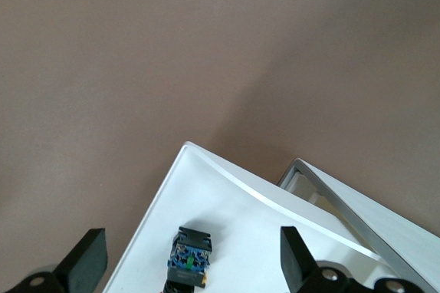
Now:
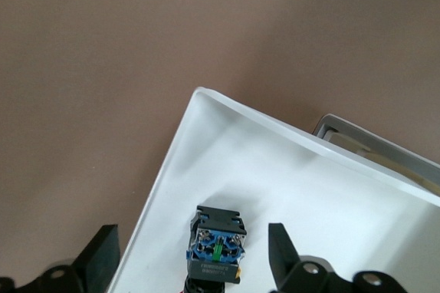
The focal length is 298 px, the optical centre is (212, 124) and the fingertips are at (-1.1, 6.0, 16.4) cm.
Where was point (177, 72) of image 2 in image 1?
[176, 115]
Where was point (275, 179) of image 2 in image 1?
[239, 212]
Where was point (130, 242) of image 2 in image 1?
[127, 250]
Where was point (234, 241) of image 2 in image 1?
[203, 255]
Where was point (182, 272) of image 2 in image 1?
[164, 276]
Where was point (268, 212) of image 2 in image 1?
[232, 236]
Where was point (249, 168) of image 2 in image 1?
[220, 202]
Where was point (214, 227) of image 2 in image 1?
[189, 244]
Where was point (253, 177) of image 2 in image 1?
[223, 209]
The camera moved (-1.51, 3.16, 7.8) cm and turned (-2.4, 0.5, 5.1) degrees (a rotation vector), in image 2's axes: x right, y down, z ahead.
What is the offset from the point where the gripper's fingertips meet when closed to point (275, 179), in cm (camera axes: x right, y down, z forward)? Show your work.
Match in image 1: (239, 212)
Lens distortion: small
Without the rotation = (239, 212) rotated by (2.4, -0.5, -5.1) degrees = (243, 196)
Parallax in x = 243 − 275 = -32 px
Pixels from centre = 243 − 212 = 31 px
Depth = (focal length × move right − pixels from centre × move ahead) / parallax = (298 × (-1.51) − 31 × 7.8) / (-32) = (-449.98 − 241.8) / (-32) = -691.78 / (-32) = 21.6 cm
Right of the camera = (x − centre x) × depth / focal length = (275 − 212) × 21.6 / 298 = 4.6 cm
Down from the camera = (y − centre y) × depth / focal length = (179 − 124) × 21.6 / 298 = 4.0 cm
From the fingertips = (right, down, depth) − fingertips = (4.6, 4.0, 21.6) − (-1.1, 6.0, 16.4) = (5.7, -2.0, 5.2) cm
Would the fingertips close on that exact spot? no
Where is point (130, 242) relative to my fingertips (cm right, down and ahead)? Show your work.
Match in image 1: (127, 250)
Lens distortion: small
Without the rotation = (127, 250) rotated by (2.4, -0.5, -5.1) degrees = (136, 243)
Parallax in x = 136 − 130 = 6 px, too small to triangulate
Depth ≈ 21.8 cm
Right of the camera = (x − centre x) × depth / focal length = (130 − 212) × 21.8 / 298 = -6.0 cm
Down from the camera = (y − centre y) × depth / focal length = (242 − 124) × 21.8 / 298 = 8.6 cm
From the fingertips = (right, down, depth) − fingertips = (-6.0, 8.6, 21.8) − (-1.1, 6.0, 16.4) = (-4.9, 2.6, 5.4) cm
Would the fingertips close on that exact spot? no
